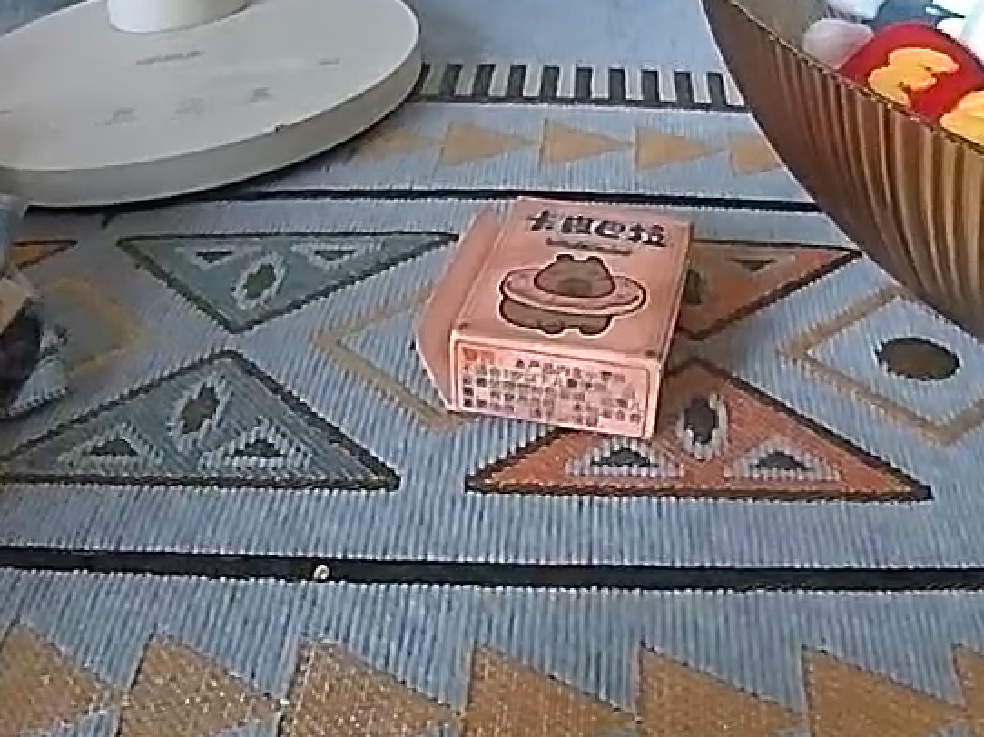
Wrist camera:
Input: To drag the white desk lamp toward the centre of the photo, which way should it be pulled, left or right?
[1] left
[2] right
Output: [2]
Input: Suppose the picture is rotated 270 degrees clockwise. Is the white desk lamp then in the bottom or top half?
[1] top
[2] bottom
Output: [2]
